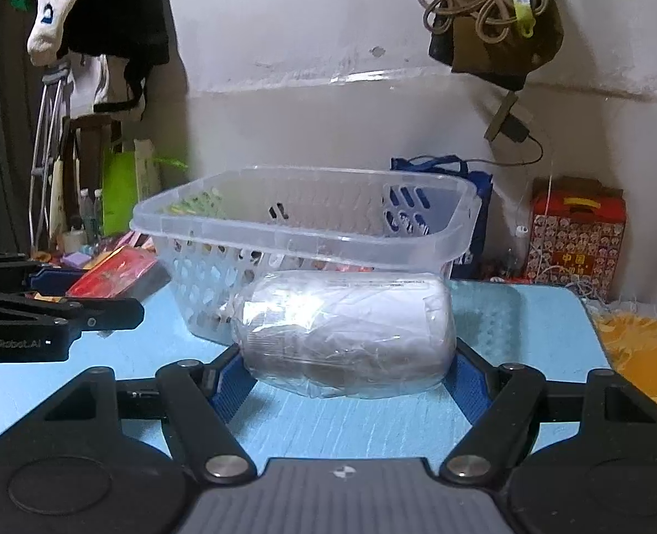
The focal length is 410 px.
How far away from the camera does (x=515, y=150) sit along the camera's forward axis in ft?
3.00

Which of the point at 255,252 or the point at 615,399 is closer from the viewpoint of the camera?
the point at 615,399

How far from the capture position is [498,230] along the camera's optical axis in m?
1.02

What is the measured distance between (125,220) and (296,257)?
42.27 inches

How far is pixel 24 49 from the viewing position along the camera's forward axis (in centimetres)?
146.9

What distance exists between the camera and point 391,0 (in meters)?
0.87

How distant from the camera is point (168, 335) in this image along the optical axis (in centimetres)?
38.3

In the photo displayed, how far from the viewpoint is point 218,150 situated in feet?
3.96

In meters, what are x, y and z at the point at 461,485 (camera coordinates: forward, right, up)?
(0.053, 0.020, -0.033)

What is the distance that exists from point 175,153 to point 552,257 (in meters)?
1.18

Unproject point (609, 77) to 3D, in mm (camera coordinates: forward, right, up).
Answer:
(755, 685, 459)

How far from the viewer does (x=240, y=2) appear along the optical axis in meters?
0.99

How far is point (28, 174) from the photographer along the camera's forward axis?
1816 mm

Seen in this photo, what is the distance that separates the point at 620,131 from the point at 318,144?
81.3cm

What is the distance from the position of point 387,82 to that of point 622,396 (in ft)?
3.37

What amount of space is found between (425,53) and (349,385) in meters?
0.99

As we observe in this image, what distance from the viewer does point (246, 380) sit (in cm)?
12.1

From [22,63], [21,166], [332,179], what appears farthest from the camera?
[21,166]

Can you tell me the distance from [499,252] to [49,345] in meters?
1.07

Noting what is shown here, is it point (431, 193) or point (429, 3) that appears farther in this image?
point (429, 3)

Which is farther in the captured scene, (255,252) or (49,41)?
(49,41)

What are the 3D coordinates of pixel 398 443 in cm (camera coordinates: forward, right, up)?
(25.1, 4.5, -11.7)

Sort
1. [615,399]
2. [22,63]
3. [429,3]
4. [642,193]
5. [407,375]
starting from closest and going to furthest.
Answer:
[615,399] → [407,375] → [429,3] → [642,193] → [22,63]
